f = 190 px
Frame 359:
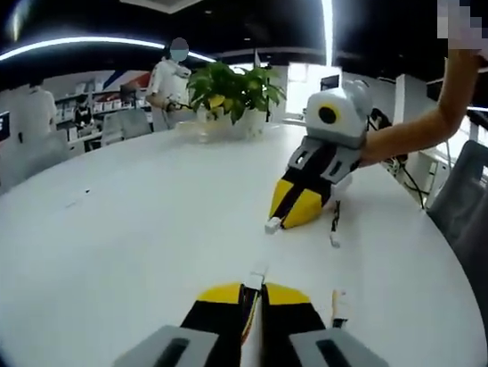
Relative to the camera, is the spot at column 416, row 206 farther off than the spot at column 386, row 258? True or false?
True
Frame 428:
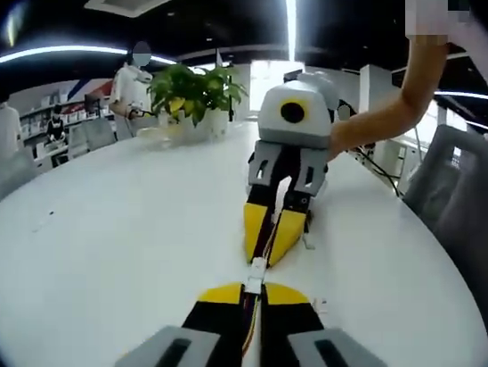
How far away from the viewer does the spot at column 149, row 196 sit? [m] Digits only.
0.265
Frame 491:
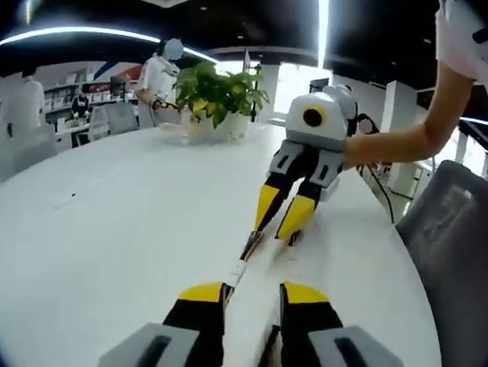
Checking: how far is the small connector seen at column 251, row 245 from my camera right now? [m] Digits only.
0.204
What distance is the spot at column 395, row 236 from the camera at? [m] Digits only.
0.234
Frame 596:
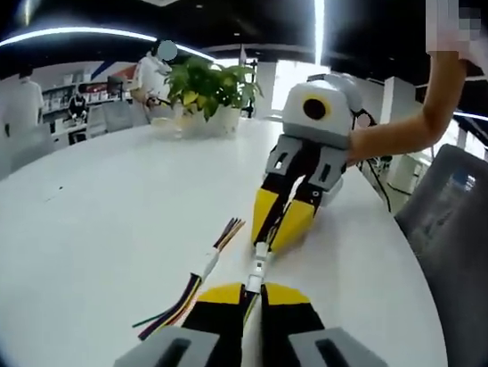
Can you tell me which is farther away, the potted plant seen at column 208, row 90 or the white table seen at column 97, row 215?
potted plant
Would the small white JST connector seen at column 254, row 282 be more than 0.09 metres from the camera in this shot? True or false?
True
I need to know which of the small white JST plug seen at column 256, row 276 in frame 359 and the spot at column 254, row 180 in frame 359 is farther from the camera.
spot at column 254, row 180 in frame 359
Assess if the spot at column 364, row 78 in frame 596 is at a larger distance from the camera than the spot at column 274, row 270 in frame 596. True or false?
True
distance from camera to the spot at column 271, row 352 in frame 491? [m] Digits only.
0.094
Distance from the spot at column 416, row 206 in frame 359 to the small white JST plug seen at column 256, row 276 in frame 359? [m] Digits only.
0.335
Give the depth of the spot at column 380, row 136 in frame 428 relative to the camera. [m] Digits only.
0.251
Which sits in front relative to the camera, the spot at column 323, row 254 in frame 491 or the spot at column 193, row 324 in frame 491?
spot at column 193, row 324 in frame 491
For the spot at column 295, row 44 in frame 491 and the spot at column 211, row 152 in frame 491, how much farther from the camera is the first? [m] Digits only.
3.054
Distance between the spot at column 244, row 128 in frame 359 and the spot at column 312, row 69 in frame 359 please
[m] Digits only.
5.160
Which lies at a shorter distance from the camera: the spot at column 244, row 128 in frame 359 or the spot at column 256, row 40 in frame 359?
spot at column 244, row 128 in frame 359
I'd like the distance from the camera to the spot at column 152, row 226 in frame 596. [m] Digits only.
0.193
